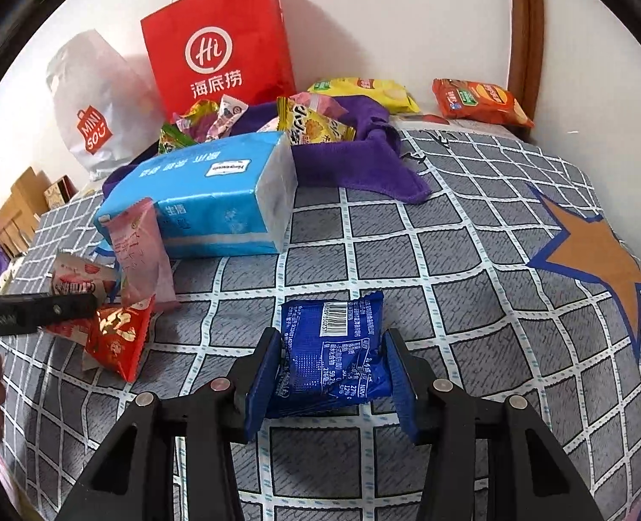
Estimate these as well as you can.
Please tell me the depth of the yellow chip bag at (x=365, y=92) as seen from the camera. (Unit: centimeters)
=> 34.9 centimeters
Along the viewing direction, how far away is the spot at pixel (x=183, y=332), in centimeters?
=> 13.7 centimeters
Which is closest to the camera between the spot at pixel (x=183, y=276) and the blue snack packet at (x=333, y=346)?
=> the blue snack packet at (x=333, y=346)
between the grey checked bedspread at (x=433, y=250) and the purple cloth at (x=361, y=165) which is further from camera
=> the purple cloth
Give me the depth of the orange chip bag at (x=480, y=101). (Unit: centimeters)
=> 33.3 centimeters
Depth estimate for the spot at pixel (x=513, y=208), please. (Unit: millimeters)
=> 175 millimeters
